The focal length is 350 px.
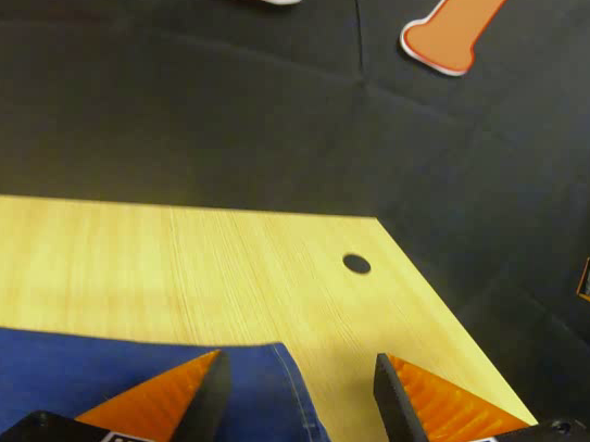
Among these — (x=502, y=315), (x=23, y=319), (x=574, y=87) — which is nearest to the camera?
(x=23, y=319)

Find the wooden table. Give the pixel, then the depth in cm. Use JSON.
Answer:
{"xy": [80, 253], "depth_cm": 45.6}

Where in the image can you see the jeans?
(70,373)

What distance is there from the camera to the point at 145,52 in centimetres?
36.8

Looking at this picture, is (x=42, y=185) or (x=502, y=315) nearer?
(x=42, y=185)

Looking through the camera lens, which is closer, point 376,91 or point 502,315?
point 376,91

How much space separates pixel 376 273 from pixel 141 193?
478mm

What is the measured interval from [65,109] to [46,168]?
13.8 cm

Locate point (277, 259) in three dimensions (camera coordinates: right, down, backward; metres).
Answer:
(-0.031, 0.077, -0.611)

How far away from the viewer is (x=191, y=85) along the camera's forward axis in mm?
435

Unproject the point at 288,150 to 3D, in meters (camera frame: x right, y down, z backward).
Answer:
(-0.011, -0.136, -0.578)

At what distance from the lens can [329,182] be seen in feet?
2.148

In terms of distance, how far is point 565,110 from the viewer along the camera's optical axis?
1.521 ft

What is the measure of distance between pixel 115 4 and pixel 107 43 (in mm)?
61

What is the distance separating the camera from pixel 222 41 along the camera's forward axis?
39.1 centimetres

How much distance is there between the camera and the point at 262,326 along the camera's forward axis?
18.51 inches

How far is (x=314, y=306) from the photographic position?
21.13 inches

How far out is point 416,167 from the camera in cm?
60.6

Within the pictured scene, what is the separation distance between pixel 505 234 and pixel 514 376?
1.936 ft
